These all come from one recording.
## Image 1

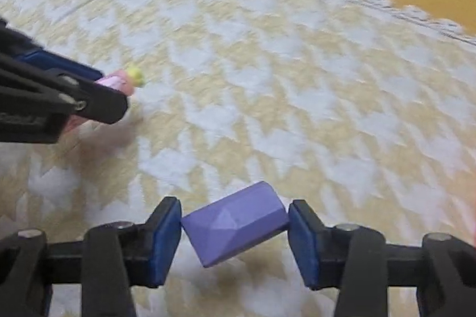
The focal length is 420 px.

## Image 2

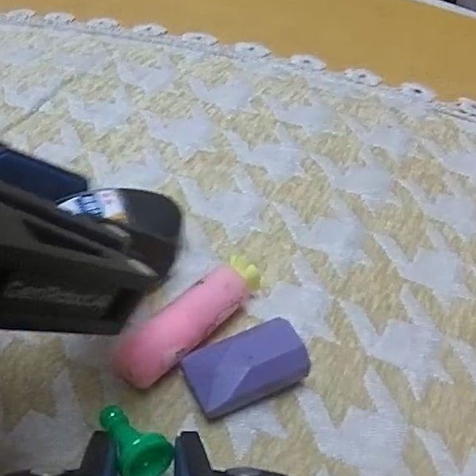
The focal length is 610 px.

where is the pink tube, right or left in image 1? Left.
